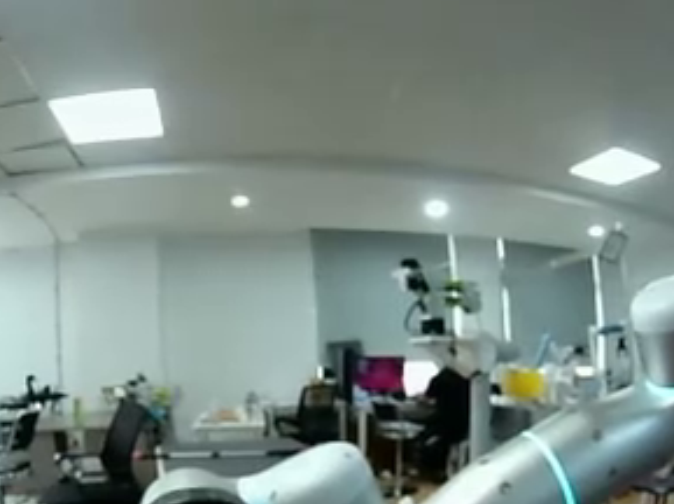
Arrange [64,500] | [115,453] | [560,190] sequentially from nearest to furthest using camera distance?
[64,500]
[115,453]
[560,190]

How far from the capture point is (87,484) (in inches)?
84.38

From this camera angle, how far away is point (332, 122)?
3153 millimetres

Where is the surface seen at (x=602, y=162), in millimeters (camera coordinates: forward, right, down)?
(3558, 2144, -852)

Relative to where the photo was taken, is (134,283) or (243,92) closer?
(243,92)

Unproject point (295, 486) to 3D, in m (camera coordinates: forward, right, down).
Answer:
(0.341, -0.028, 0.174)

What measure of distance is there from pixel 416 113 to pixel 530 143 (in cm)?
97.5

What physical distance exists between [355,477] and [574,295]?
6.712 meters

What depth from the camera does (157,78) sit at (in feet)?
7.787

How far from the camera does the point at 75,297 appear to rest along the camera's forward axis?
14.455 feet

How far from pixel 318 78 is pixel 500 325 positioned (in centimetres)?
422.8

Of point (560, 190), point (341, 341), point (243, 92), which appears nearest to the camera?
point (243, 92)

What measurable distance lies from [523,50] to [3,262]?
4869mm

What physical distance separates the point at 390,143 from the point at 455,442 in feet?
8.409

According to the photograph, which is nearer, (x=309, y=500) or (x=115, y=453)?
(x=309, y=500)

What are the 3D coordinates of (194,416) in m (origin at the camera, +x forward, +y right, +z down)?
(4.514, -1.384, 1.602)

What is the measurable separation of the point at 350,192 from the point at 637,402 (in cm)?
387.9

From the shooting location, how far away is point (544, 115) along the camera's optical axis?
9.723 ft

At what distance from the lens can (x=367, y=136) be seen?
3380 millimetres

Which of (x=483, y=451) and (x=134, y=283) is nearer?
(x=483, y=451)

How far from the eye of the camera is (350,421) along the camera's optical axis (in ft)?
15.290

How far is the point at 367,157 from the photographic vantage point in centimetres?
376.2

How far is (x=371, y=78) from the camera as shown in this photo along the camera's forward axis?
2.639 metres
